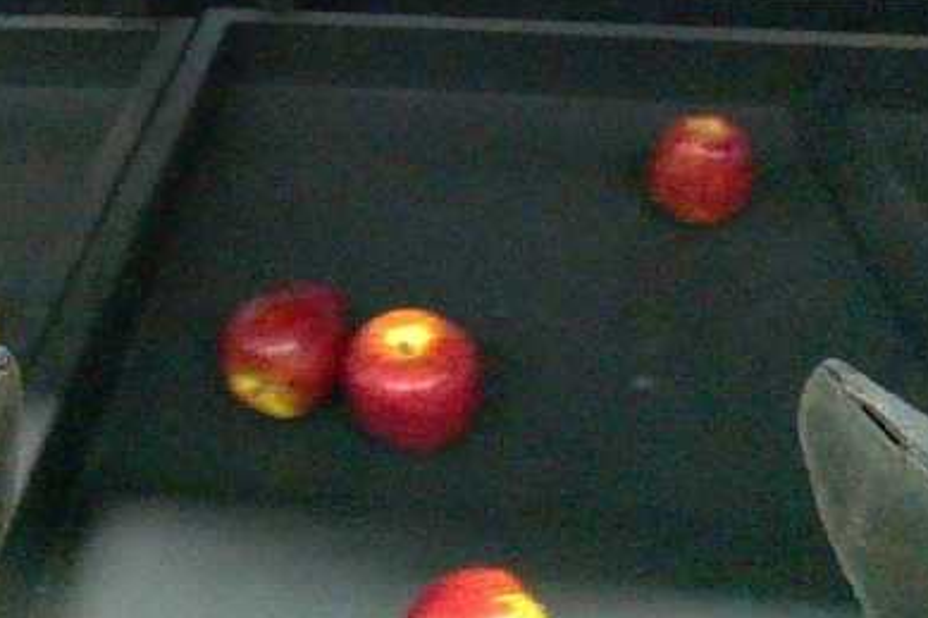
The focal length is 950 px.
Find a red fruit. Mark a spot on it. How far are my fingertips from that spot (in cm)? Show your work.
Where the fingertips would meet: at (407, 389), depth ~ 10.0 cm
Red fruit: at (413, 366), depth ~ 57.6 cm
Ahead = object depth - fingertip depth = 57.6 - 10.0 = 47.6 cm
Right of the fingertips ~ 4.1 cm
Down from the fingertips ~ 9.3 cm
Distance = sqrt(ahead**2 + right**2 + down**2) = sqrt(47.6**2 + 4.1**2 + 9.3**2) = 48.7 cm
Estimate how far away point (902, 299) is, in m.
0.692
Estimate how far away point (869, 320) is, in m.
0.693
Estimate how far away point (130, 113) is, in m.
0.817
